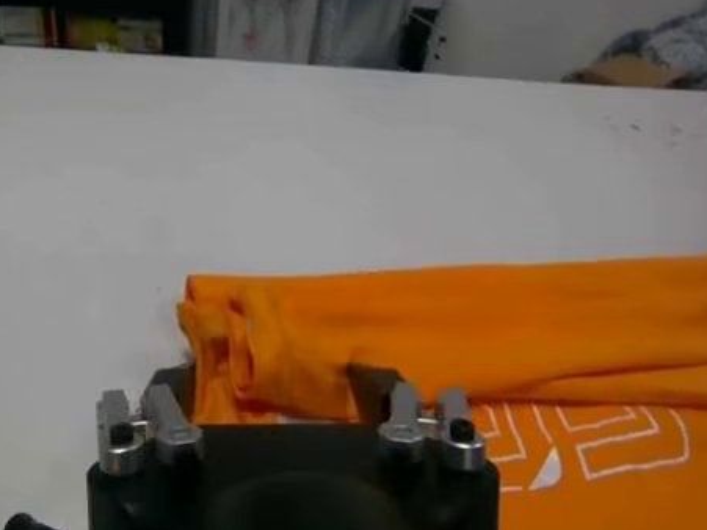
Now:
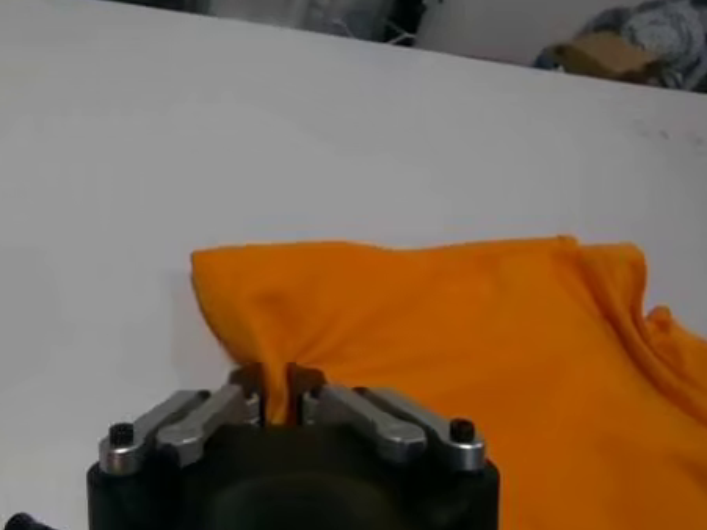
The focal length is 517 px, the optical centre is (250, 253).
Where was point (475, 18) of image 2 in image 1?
[485, 54]
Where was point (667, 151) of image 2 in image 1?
[635, 143]
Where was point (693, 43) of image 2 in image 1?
out of view
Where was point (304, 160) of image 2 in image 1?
[218, 167]
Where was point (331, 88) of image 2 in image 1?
[268, 107]
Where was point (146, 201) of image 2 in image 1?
[44, 206]
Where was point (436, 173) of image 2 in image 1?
[358, 172]
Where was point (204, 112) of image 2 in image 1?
[130, 133]
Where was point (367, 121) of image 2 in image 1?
[297, 132]
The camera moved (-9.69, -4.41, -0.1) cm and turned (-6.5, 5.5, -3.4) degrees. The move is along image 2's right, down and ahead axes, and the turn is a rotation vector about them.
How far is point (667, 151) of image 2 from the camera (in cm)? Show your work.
Match in image 1: (635, 143)
Lens distortion: small
Corrected for the turn = (635, 143) rotated by (6.5, -5.5, 3.4) degrees = (579, 110)
Disparity in x = 579 - 667 = -88 px
Pixels from centre = 579 - 250 = 329 px
Depth = (focal length × move right - pixels from centre × move ahead) / disparity = (517 × (-9.69) - 329 × (-0.1)) / (-88) = (-5009.73 - (-32.9)) / (-88) = -4976.83 / (-88) = 56.6 cm
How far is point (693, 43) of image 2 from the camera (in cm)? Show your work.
Match in image 1: out of view, so can't triangulate
Depth by eye ≈ 207.5 cm
